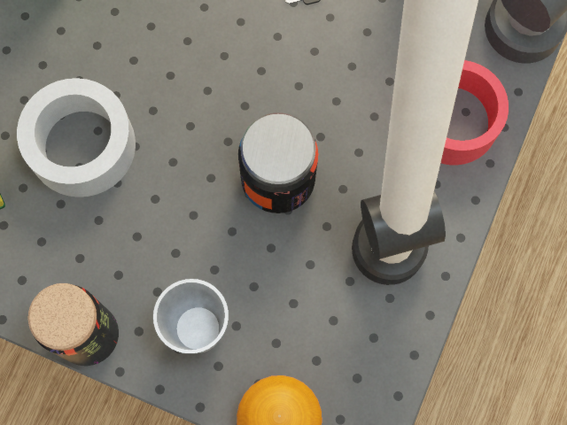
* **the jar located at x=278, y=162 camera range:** 90.3 centimeters
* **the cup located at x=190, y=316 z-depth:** 96.5 centimeters
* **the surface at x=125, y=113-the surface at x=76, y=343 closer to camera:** The surface at x=76, y=343
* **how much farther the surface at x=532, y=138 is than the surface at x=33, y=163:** 89.7 centimeters
